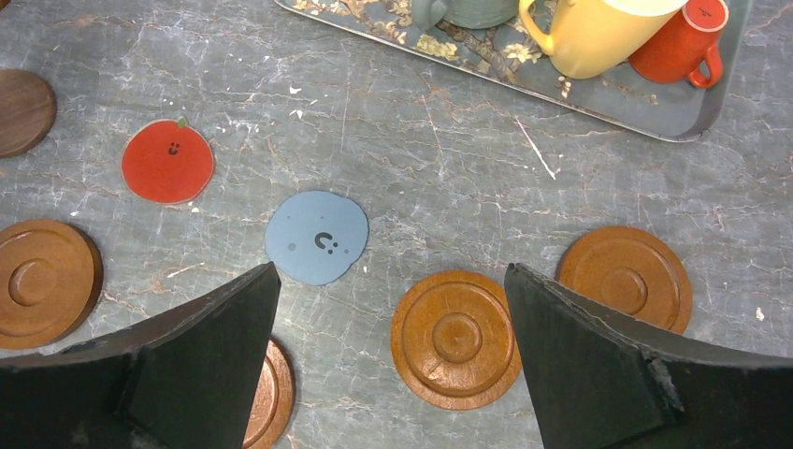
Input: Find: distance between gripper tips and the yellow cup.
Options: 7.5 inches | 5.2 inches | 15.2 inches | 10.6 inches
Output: 10.6 inches
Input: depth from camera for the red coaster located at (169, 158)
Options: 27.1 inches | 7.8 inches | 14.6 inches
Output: 14.6 inches
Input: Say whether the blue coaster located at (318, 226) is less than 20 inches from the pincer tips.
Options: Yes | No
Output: Yes
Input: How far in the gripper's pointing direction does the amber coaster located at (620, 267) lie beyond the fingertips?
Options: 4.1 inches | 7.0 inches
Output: 4.1 inches
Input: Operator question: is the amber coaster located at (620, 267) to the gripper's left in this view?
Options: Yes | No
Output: No
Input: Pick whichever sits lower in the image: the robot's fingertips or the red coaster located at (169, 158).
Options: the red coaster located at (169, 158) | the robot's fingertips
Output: the robot's fingertips
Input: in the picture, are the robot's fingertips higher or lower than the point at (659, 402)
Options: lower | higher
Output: higher
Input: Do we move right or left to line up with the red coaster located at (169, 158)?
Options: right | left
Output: left
